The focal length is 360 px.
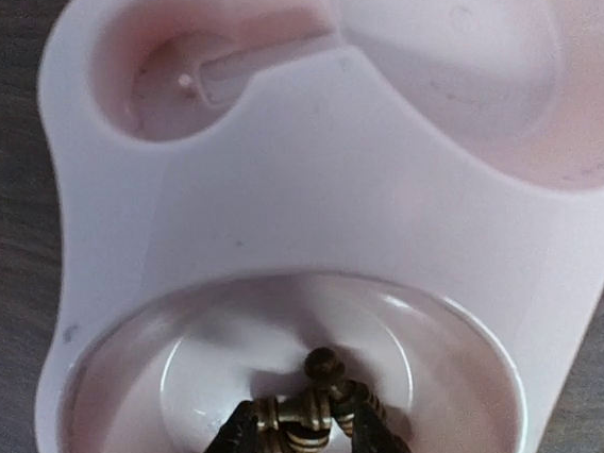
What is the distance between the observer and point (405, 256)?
6.4 centimetres

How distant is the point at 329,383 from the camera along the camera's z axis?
0.348ft

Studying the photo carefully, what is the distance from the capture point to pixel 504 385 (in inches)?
2.82

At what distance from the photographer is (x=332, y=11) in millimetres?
99

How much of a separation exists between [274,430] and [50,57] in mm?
121

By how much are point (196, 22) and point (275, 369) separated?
0.104 meters

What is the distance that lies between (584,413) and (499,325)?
150 millimetres

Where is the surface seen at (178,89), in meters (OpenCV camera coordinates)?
(-0.031, -0.034, 0.081)

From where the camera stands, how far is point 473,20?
0.338ft

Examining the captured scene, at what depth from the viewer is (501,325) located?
2.65 inches

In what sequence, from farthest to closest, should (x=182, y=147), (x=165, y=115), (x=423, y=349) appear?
(x=423, y=349) > (x=165, y=115) > (x=182, y=147)

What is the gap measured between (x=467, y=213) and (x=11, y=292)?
6.16 inches

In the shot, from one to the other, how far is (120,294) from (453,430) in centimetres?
10.5

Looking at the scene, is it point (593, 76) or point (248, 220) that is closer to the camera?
point (248, 220)

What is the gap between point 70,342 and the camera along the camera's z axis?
2.38 inches

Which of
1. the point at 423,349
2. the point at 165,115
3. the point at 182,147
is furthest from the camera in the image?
the point at 423,349

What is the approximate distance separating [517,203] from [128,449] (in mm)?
128

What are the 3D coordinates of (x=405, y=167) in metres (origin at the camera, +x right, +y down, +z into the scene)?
(0.019, -0.011, 0.063)

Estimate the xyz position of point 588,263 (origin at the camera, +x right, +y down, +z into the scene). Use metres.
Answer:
(0.070, 0.009, 0.068)

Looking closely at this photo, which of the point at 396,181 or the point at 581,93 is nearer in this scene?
the point at 396,181

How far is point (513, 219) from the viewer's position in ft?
0.214

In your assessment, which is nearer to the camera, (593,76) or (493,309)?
(493,309)

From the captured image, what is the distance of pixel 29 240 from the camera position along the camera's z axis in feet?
0.352
